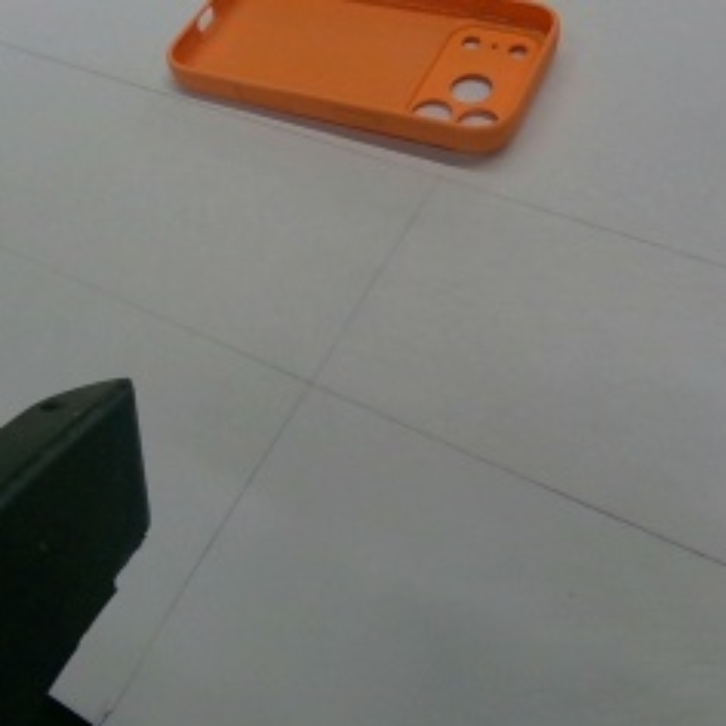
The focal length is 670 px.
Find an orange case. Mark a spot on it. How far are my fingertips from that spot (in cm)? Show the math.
Where the fingertips would meet: at (460, 407), depth ≈ 11.2 cm
Orange case: at (419, 69), depth ≈ 27.2 cm
Forward = object depth - fingertip depth = 27.2 - 11.2 = 16.0 cm
Right of the fingertips ≈ -0.4 cm
Down from the fingertips ≈ -12.9 cm
Distance = √(forward² + right² + down²) = √(16.0² + (-0.4)² + (-12.9)²) = 20.6 cm
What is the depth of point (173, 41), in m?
0.28
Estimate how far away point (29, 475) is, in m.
0.07
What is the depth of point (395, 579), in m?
0.18
